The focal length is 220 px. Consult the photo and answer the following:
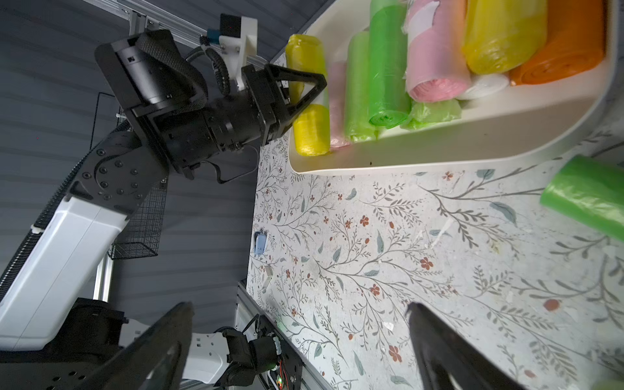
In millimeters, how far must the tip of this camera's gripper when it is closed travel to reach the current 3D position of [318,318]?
371

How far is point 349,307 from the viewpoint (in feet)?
1.184

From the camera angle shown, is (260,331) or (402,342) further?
(260,331)

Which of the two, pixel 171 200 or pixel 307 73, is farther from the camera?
pixel 171 200

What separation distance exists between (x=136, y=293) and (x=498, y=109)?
2.775 ft

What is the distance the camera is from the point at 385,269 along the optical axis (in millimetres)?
314

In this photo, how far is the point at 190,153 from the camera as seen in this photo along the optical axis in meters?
0.233

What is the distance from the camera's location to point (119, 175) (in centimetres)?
20.4

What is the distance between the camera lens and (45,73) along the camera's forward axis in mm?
502

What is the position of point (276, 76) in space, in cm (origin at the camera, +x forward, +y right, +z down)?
(25.1, -2.9, -12.3)

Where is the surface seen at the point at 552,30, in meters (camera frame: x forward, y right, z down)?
(0.164, 0.188, -0.113)

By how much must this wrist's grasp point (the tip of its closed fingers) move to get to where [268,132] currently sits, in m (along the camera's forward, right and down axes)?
(0.160, -0.039, -0.114)

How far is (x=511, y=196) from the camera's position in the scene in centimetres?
21.1

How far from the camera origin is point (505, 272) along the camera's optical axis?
0.209m

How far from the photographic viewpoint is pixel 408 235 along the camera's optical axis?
0.958ft

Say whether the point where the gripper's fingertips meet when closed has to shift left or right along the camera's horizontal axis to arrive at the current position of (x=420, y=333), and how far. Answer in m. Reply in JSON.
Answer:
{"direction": "right", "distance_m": 0.047}

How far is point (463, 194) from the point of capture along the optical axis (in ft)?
0.802

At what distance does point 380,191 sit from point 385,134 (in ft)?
0.264

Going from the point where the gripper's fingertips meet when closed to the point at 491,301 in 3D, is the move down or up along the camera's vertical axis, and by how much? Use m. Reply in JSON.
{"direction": "down", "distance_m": 0.051}

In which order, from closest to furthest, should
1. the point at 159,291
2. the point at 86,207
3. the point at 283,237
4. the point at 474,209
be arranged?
the point at 86,207, the point at 474,209, the point at 283,237, the point at 159,291

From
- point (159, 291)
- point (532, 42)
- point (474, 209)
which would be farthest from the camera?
point (159, 291)

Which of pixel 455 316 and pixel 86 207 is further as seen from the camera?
pixel 455 316

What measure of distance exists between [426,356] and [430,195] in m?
0.227

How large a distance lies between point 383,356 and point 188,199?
627mm

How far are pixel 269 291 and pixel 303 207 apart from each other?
9.96 inches

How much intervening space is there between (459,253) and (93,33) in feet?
2.865

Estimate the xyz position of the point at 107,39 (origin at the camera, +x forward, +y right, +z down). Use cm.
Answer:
(56.0, -49.9, -36.3)
